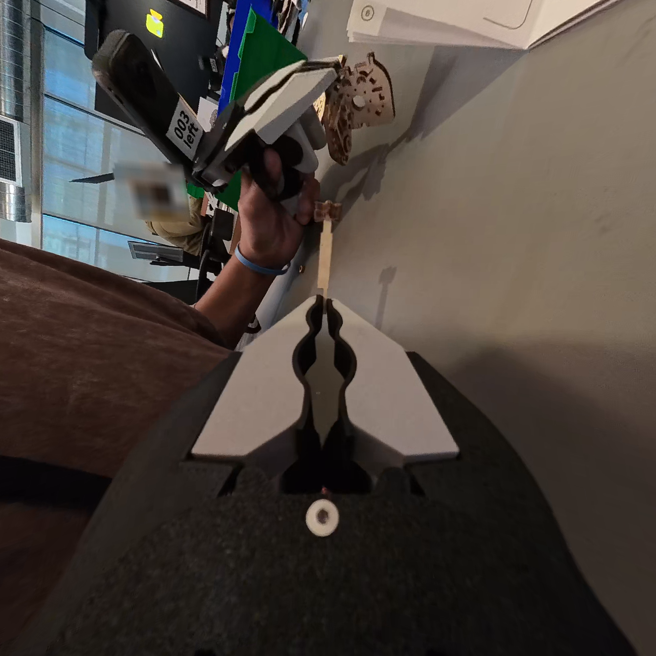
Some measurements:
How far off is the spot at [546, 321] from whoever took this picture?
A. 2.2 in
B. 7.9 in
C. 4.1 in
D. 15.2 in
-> C.
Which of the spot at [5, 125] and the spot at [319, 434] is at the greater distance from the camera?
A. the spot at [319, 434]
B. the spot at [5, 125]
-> B.
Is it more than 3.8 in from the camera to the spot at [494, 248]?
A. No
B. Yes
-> B.
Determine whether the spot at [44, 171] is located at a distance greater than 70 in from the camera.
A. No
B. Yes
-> B.
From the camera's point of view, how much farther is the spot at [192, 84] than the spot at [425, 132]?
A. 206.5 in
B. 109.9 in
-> B.
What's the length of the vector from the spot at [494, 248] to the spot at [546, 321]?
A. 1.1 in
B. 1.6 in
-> B.
